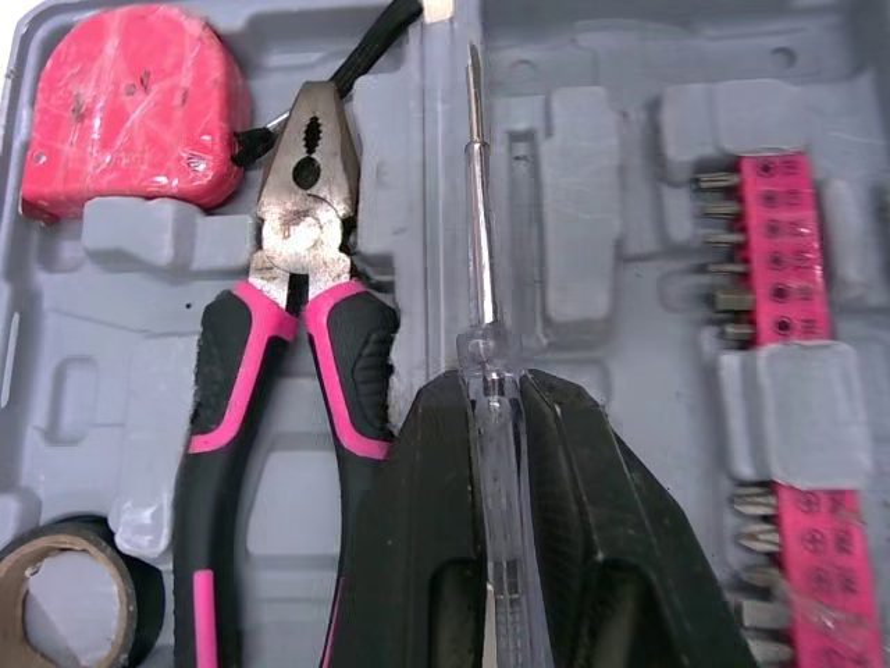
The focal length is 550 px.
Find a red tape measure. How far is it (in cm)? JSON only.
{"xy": [134, 112], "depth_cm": 14.5}
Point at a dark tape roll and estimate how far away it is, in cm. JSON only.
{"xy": [68, 599], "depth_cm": 13.5}
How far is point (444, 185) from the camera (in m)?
0.135
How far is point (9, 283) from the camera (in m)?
0.146
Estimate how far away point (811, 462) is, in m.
0.115
